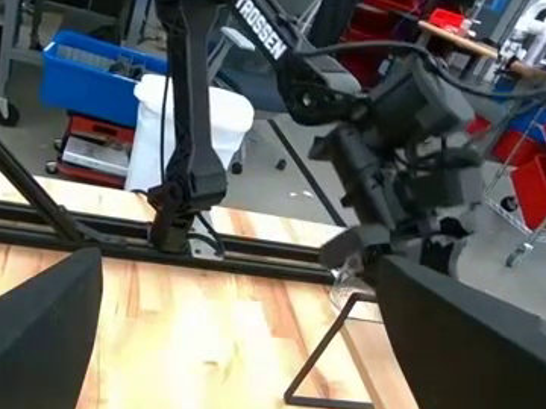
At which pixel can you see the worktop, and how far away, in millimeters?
(181, 353), 590 millimeters

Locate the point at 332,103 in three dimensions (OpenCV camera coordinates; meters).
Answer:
(0.056, -0.100, 0.495)

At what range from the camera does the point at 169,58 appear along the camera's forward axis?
2.066 ft

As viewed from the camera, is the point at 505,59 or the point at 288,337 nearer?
the point at 288,337

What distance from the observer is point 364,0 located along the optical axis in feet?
16.01

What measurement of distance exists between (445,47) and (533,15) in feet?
3.68

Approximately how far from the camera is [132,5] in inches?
114.05

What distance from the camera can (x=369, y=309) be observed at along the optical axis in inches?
21.78

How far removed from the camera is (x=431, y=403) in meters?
0.09

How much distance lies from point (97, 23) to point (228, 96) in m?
1.71

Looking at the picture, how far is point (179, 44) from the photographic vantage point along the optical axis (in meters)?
0.61

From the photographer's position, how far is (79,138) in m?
2.23

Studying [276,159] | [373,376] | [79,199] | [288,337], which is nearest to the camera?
[373,376]

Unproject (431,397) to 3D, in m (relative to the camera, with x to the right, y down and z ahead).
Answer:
(0.027, 0.034, 0.093)

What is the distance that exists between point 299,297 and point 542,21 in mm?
3309

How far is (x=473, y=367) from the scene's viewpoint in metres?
0.08

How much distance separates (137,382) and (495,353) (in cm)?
51.8

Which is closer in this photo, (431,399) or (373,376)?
(431,399)
